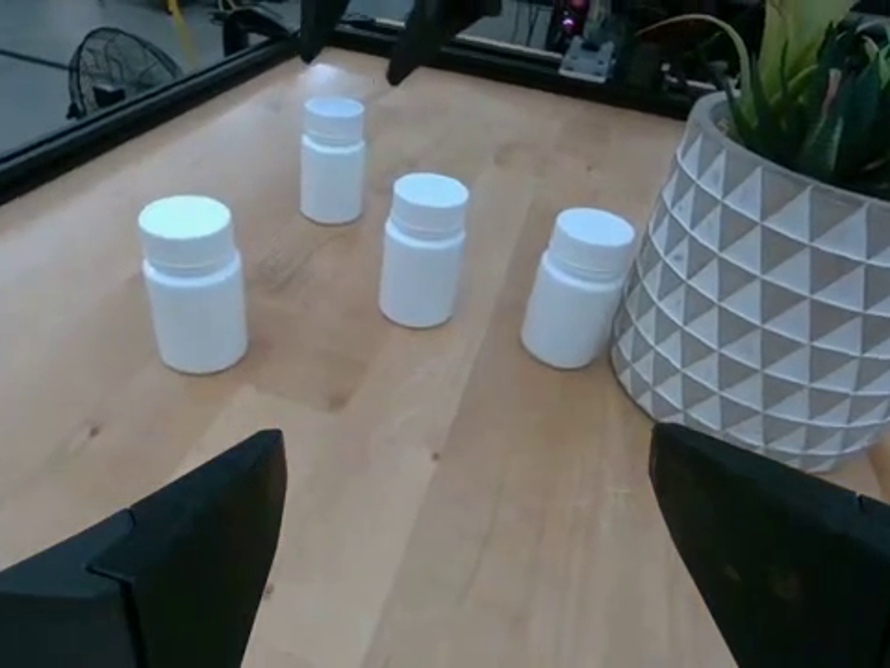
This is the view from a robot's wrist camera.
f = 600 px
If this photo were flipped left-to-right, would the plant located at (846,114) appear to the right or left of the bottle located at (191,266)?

left

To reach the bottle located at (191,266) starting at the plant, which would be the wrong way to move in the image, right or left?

right

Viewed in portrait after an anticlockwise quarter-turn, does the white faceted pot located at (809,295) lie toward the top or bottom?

top

